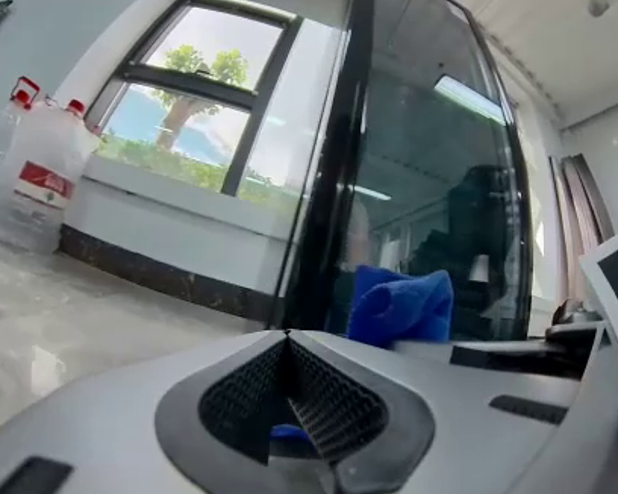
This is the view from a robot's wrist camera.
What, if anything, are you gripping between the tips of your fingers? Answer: Nothing; the tips are closed together
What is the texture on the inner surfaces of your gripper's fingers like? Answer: Black with a fine textured grid
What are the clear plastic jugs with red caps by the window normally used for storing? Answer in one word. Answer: Water
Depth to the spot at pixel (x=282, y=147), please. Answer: around 115.5 centimetres
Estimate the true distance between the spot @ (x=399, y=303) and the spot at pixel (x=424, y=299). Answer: around 2.1 centimetres
